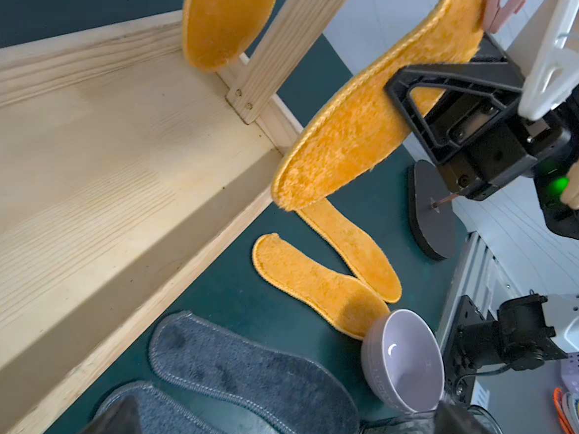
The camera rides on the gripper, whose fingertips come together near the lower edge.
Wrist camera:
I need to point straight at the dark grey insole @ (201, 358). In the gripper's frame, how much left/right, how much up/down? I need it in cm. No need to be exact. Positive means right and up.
-8, -15
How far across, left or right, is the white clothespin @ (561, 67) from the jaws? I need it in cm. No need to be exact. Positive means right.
14
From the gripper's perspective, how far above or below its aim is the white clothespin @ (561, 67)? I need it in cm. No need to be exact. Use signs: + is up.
8
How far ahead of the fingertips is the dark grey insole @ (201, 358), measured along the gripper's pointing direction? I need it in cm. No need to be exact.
17
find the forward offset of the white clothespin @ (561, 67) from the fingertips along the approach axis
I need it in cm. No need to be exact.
13
